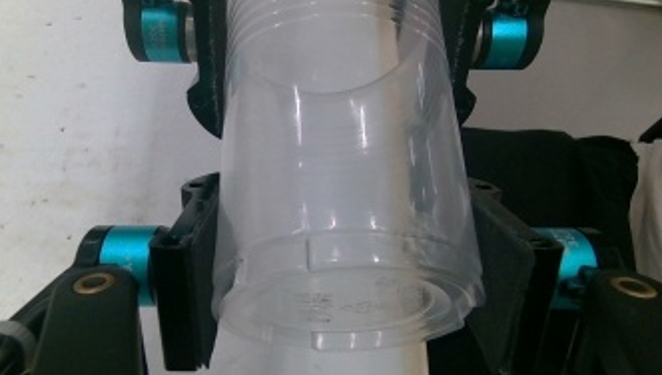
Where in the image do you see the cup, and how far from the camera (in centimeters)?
(343, 190), 8.0 centimeters

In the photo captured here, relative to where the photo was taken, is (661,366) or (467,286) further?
(467,286)

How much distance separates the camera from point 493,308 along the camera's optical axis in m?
0.09

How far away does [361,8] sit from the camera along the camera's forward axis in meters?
0.09

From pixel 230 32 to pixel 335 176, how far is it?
46 millimetres

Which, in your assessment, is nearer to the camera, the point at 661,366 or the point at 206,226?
the point at 661,366

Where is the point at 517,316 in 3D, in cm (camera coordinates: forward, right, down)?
(8.0, 3.3, 2.3)

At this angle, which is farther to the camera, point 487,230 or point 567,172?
point 567,172

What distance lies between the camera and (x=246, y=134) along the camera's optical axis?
0.09 m

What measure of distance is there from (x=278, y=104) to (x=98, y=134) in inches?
8.25

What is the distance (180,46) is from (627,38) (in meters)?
1.57

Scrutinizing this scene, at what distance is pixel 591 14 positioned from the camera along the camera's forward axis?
1357 millimetres

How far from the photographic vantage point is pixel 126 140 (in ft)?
0.83

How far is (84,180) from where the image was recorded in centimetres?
23.9

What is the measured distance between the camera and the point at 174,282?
75 mm

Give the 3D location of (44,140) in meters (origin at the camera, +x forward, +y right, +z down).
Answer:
(0.245, -0.171, -0.028)

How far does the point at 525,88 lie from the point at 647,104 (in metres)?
0.35

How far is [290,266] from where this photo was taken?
0.246 feet
